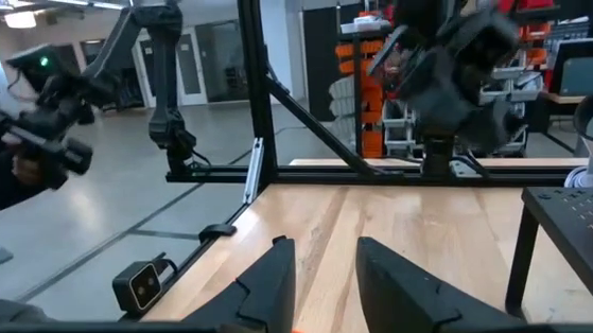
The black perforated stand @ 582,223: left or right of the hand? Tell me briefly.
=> From what I can see, right.
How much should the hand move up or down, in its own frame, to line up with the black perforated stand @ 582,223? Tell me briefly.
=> Go 5.3 cm down.
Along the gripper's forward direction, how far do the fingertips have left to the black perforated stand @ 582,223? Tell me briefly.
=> 13.1 cm or so.
